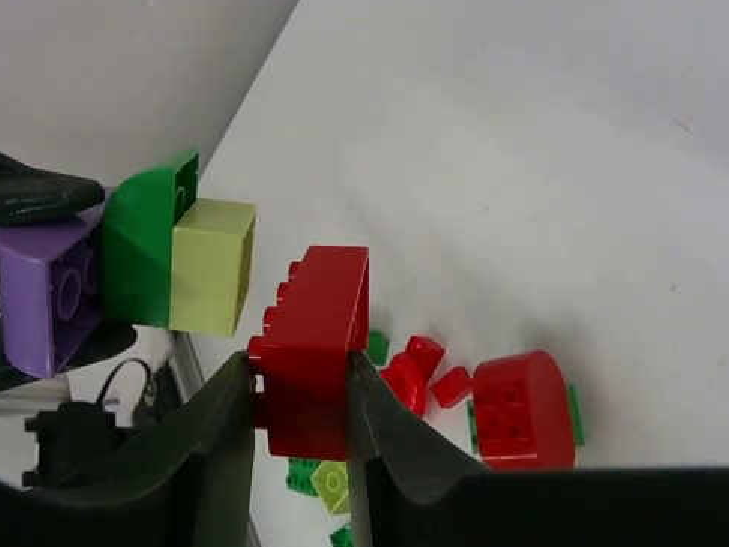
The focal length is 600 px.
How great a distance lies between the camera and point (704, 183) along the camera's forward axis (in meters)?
0.291

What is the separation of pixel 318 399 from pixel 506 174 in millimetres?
273

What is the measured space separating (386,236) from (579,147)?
15.0 centimetres

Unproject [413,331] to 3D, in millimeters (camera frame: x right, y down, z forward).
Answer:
(32, 39, 403)

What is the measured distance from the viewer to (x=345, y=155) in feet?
1.604

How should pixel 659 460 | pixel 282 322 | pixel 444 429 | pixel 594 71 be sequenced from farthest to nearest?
pixel 444 429 > pixel 594 71 > pixel 659 460 > pixel 282 322

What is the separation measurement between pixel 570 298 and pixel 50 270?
0.267 metres

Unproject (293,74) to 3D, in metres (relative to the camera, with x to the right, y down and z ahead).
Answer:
(-0.069, -0.191, 0.567)

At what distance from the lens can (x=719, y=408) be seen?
26.9 centimetres

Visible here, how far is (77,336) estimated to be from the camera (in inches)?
5.92

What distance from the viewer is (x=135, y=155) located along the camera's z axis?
70.6cm

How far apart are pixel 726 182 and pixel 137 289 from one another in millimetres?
265

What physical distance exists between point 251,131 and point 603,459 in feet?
1.490

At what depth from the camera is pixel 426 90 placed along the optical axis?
1.425 feet

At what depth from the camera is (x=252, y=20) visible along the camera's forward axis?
670mm

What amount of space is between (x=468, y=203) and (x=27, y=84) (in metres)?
0.490

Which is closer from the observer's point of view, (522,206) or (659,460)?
(659,460)

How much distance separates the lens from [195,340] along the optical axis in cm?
62.2

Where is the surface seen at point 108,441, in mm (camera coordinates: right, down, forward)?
(-232, 152, 518)

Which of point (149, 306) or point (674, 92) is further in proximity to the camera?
point (674, 92)

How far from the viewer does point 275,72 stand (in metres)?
0.591

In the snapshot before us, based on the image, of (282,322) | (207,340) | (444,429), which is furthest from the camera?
(207,340)

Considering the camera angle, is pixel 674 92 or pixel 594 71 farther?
pixel 594 71
